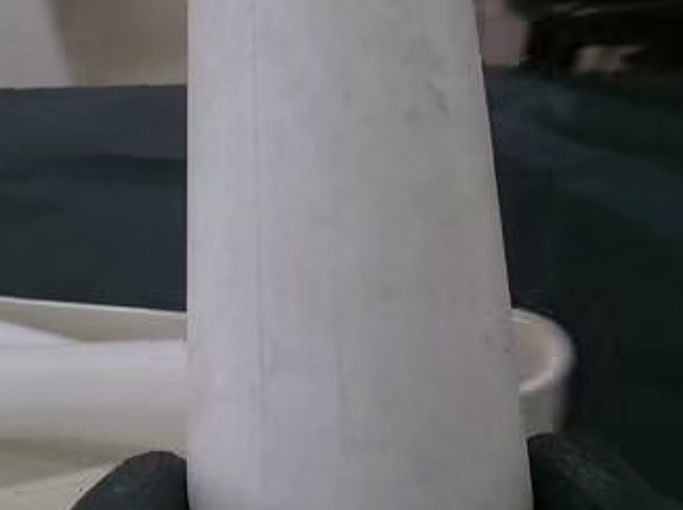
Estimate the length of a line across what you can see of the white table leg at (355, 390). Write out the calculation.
Physical span ≈ 3.2 cm
Edges: (192, 390), (515, 390)
Span in the image = 515 - 192 = 323 px
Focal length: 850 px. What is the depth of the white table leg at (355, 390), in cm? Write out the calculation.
Distance from the camera = focal length * physical span / span in the image = 850 * 3.2 / 323 = 8.4 cm
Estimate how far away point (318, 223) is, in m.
0.081
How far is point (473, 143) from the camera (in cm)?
8.6
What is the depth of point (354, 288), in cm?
7.9
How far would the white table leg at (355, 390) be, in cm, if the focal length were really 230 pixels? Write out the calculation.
Distance from the camera = focal length * physical span / span in the image = 230 * 3.2 / 323 = 2.3 cm
